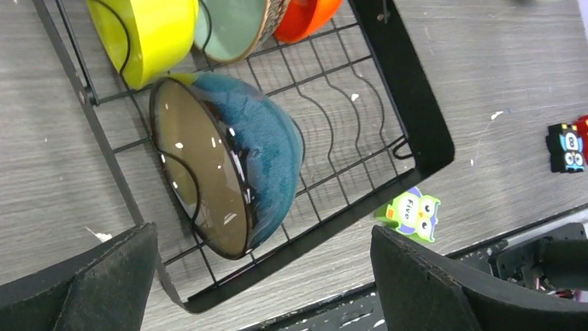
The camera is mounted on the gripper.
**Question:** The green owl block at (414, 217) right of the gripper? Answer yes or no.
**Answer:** yes

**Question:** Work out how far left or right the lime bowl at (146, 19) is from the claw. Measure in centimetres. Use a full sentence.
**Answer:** The lateral offset of the lime bowl at (146, 19) from the gripper fingertips is 6.6 centimetres left.

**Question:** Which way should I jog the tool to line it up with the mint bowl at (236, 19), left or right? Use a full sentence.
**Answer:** To center on the mint bowl at (236, 19), the arm must translate left.

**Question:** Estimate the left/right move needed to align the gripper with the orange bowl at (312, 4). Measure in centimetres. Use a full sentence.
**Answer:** To line the gripper up with the orange bowl at (312, 4), it needs to move 3.6 centimetres right.

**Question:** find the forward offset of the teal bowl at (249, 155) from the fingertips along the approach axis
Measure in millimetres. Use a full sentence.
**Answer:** Moving straight along its axis, the tool tip reaches the level of the teal bowl at (249, 155) after 54 millimetres.

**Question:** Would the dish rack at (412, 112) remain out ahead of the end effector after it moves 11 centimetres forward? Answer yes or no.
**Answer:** yes

